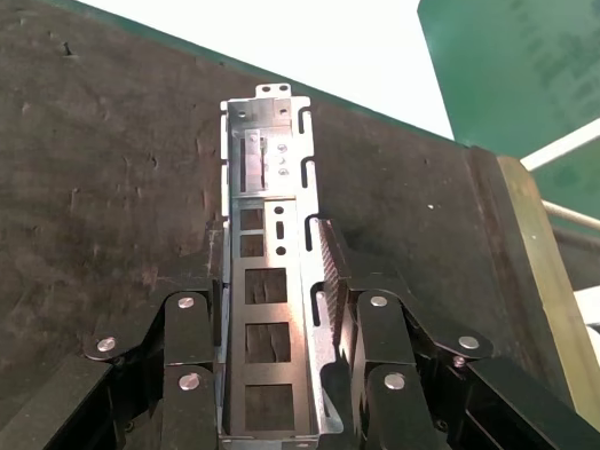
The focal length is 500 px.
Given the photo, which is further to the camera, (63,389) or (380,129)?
(380,129)

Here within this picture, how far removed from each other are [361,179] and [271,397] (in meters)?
0.139

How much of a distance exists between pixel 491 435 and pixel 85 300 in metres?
0.114

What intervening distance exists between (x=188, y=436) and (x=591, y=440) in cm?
6.8

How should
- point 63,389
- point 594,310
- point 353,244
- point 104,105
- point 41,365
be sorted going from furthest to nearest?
point 594,310 → point 353,244 → point 104,105 → point 41,365 → point 63,389

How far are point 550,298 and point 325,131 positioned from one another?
0.589 ft

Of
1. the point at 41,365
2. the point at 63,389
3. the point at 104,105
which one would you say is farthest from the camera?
the point at 104,105

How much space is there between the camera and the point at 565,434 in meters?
0.089

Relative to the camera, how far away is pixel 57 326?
0.138 meters

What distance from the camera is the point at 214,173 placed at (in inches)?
7.74

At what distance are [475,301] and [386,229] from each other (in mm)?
70

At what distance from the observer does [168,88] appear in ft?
0.645

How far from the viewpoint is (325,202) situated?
0.765ft

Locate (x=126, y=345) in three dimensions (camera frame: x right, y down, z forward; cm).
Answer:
(-3.7, 2.5, 10.1)

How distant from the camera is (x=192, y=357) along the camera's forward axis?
0.323 feet

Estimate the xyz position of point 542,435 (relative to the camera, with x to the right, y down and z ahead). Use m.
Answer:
(0.041, 0.036, 0.088)

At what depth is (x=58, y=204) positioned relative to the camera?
151mm

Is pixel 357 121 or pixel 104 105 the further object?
pixel 357 121

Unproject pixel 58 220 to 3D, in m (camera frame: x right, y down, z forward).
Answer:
(-0.076, -0.002, 0.149)

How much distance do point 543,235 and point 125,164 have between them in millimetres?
281

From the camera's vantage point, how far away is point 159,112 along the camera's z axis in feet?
0.622

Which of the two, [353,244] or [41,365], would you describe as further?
[353,244]

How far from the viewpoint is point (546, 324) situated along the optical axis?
0.999 feet
